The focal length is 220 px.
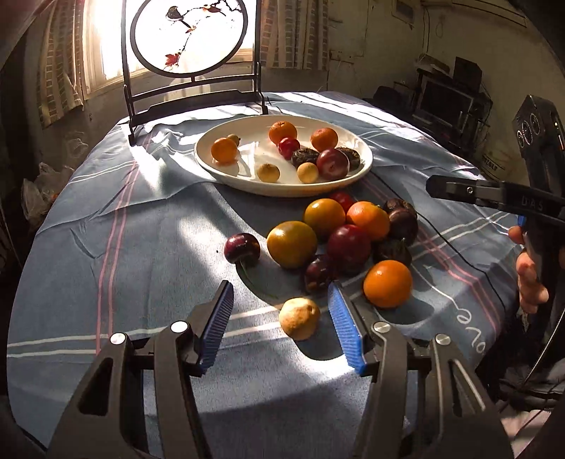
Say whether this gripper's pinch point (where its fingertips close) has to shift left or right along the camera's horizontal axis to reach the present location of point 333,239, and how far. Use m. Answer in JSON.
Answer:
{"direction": "right", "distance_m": 0.042}

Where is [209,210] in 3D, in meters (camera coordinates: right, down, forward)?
(-0.076, -0.023, 0.223)

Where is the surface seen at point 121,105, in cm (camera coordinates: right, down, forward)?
(-88.1, -70.3, 80.3)

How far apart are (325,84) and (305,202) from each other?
128.1cm

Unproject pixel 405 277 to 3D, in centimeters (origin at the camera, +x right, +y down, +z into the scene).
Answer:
(9.0, 3.3, 13.6)

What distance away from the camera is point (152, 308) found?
143mm

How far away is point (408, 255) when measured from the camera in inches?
6.78

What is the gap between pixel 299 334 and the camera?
12.6 centimetres

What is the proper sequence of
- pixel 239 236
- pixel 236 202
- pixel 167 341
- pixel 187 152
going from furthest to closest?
pixel 187 152, pixel 236 202, pixel 239 236, pixel 167 341

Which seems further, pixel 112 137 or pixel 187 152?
pixel 112 137

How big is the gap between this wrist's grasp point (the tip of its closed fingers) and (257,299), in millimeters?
36

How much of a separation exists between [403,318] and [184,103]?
60.9cm

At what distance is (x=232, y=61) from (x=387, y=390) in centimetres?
134.5

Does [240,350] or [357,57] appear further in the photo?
[357,57]

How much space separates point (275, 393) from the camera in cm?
9.7

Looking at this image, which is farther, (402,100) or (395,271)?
(402,100)

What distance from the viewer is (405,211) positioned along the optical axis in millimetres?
194

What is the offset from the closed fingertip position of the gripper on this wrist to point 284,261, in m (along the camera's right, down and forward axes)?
(0.004, -0.012, 0.034)

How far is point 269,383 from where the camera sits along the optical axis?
0.349 feet

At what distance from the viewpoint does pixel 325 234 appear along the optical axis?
0.188 metres

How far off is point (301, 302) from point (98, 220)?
264 mm

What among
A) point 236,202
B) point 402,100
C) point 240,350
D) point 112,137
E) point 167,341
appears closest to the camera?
point 167,341

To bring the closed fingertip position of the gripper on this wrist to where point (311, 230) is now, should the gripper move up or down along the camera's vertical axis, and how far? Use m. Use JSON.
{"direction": "up", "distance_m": 0.036}

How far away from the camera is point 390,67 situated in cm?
112.0

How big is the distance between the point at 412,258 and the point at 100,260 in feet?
1.055

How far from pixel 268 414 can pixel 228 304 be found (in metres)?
0.067

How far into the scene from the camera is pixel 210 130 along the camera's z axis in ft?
1.028
